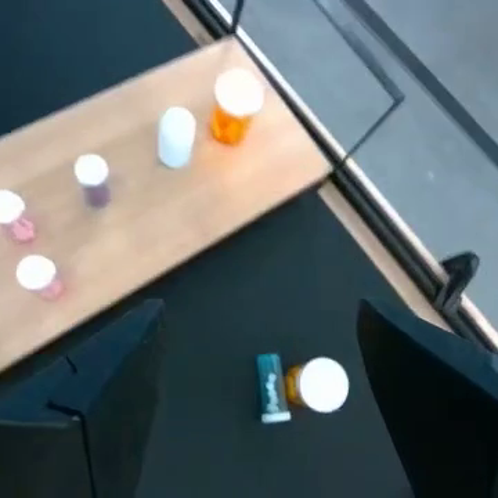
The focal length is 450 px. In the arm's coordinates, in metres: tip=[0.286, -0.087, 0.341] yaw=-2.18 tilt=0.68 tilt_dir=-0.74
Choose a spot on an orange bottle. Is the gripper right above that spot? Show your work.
Orange bottle: at (233, 107)
Where the gripper would land: (202, 376)
Offset right in the picture ≈ 0.016 m
Offset up in the picture ≈ 0.232 m
Picture right, in the arm's axes = (cos(yaw), sin(yaw)) = (cos(-2.18), sin(-2.18)) = (-0.572, -0.820)
Picture up, in the arm's axes = (-sin(yaw), cos(yaw)) = (0.820, -0.572)
Move = offset right × picture right + offset up × picture up = 0.016 × (-0.572, -0.820) + 0.232 × (0.820, -0.572) = (0.181, -0.146) m
New position = tip + move = (0.286, -0.087) + (0.181, -0.146) = (0.467, -0.233) m
Length of the move = √(0.181² + (-0.146)²) = 0.233 m
Lined up (within 0.02 m)? 0.233 ≥ 0.02, so no
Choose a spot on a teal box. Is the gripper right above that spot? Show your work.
Teal box: at (271, 385)
Where the gripper would land: (202, 376)
Offset right in the picture ≈ 0.067 m
Offset up in the picture ≈ -0.008 m
Picture right, in the arm's axes = (cos(yaw), sin(yaw)) = (cos(-2.18), sin(-2.18)) = (-0.572, -0.820)
Picture up, in the arm's axes = (-sin(yaw), cos(yaw)) = (0.820, -0.572)
Move = offset right × picture right + offset up × picture up = 0.067 × (-0.572, -0.820) + (-0.008) × (0.820, -0.572) = (-0.045, -0.050) m
New position = tip + move = (0.286, -0.087) + (-0.045, -0.050) = (0.241, -0.137) m
Length of the move = √((-0.045)² + (-0.050)²) = 0.067 m
Lined up (within 0.02 m)? 0.067 ≥ 0.02, so no
